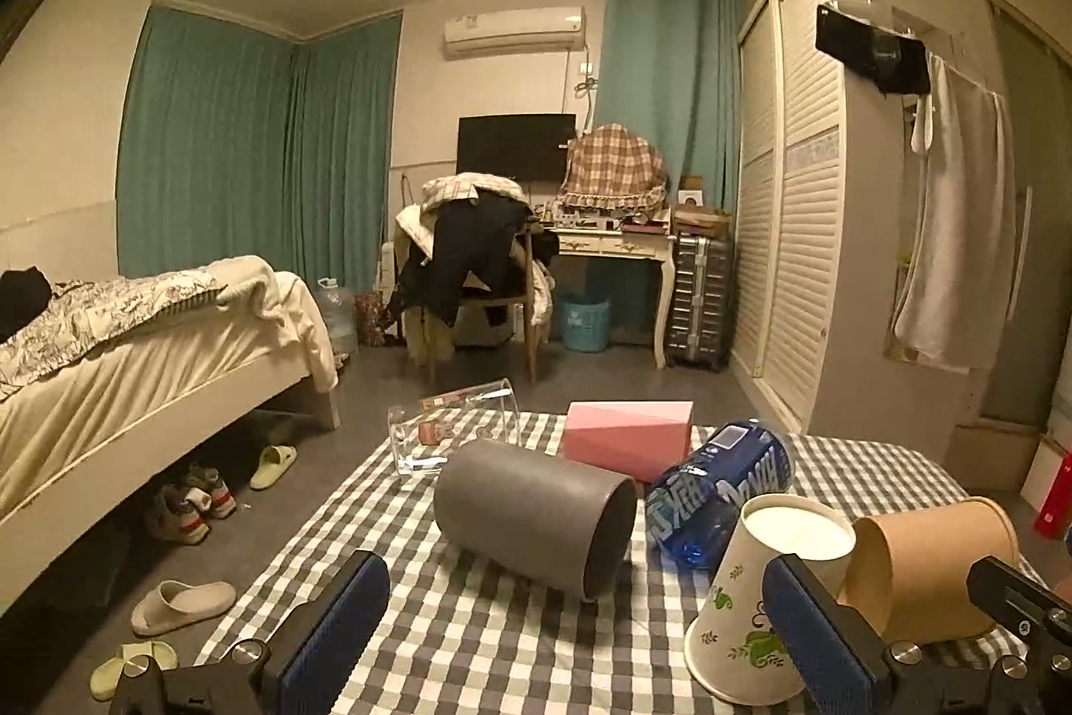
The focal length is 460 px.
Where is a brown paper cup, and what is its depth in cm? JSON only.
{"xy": [909, 562], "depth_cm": 16.8}
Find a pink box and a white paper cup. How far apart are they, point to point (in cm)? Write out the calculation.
Pink box: pixel (638, 438), depth ≈ 33.4 cm
White paper cup: pixel (737, 659), depth ≈ 17.0 cm
Difference in the image plane ≈ 9.5 cm
Depth difference = 33.4 − 17.0 = 16.4 cm
Distance = √(difference in the image plane² + depth difference²) = √(9.5² + 16.4²) = 19.0 cm
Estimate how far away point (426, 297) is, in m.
1.671
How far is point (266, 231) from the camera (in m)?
2.558
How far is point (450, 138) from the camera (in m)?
2.434
